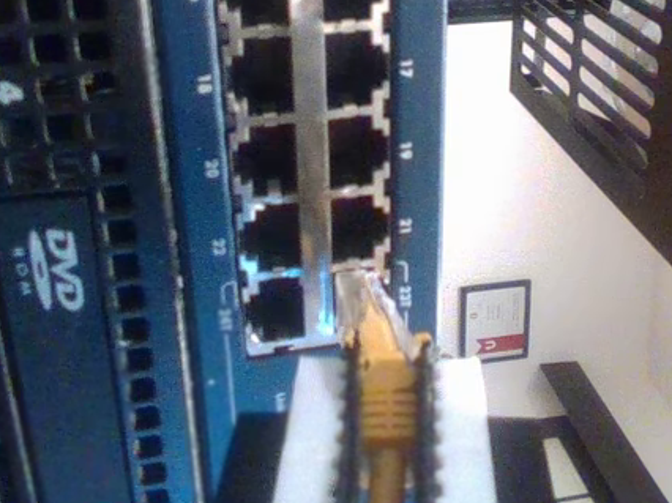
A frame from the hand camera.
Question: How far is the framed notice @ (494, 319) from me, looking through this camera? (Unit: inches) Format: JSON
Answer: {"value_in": 155.7}

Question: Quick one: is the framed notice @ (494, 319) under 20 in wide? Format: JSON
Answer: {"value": true}

